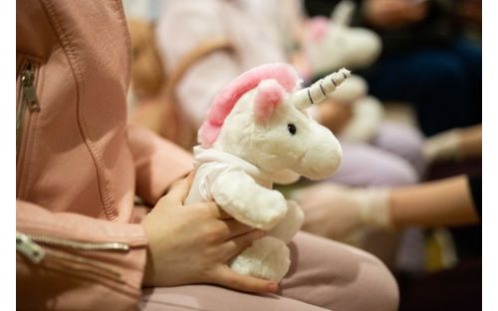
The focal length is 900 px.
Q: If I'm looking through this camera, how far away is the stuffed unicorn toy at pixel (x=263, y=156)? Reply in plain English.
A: It's roughly 86.7 centimetres from the lens.
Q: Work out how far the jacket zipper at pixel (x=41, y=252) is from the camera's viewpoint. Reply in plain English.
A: It's roughly 77.8 centimetres from the lens.
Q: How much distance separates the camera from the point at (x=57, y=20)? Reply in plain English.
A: I'd say 83.5 centimetres.
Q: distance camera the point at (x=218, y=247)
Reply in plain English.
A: It's 86.9 centimetres away.
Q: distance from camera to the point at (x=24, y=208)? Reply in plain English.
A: Roughly 80.1 centimetres.
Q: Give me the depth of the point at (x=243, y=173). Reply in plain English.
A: It's 85.3 centimetres away.
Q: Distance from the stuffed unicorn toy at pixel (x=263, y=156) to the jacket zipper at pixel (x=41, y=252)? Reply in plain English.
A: It comes to 22.8 centimetres.
